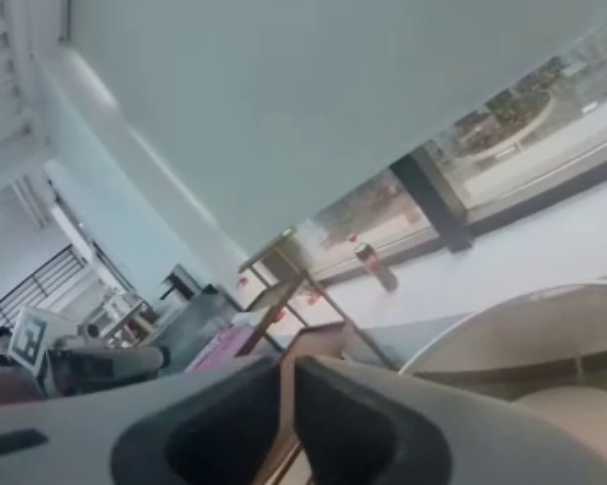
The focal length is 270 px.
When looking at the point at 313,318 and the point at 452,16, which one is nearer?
the point at 452,16

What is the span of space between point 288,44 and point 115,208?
154.6cm

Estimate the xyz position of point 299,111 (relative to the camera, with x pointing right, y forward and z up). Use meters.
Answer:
(-0.009, 0.705, 0.370)

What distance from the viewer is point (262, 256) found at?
33.89 inches

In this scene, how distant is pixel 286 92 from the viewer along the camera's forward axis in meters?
0.682

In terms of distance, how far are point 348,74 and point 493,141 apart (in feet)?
1.490

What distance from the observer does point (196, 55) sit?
0.729 metres

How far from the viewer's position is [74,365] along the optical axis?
0.777ft

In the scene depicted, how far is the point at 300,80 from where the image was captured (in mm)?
638

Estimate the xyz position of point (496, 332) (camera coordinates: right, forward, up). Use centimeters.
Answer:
(41.9, 50.6, -19.9)

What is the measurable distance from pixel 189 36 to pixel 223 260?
969 mm

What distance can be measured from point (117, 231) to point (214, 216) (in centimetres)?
113.9

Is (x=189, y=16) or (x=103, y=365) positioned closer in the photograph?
(x=103, y=365)

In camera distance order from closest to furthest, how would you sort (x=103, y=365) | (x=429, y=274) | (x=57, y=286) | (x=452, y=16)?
(x=103, y=365), (x=452, y=16), (x=429, y=274), (x=57, y=286)

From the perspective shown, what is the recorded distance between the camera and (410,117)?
57.2 cm

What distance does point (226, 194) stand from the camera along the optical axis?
3.649ft

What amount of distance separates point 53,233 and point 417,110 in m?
7.287

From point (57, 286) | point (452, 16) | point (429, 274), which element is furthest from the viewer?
point (57, 286)

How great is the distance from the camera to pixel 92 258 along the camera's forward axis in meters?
4.612

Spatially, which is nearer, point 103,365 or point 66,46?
point 103,365

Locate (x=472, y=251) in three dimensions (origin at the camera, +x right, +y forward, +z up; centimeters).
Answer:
(50.5, 73.8, -3.2)

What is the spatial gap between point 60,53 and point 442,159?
2.103 metres

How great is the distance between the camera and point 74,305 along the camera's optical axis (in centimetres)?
488.7
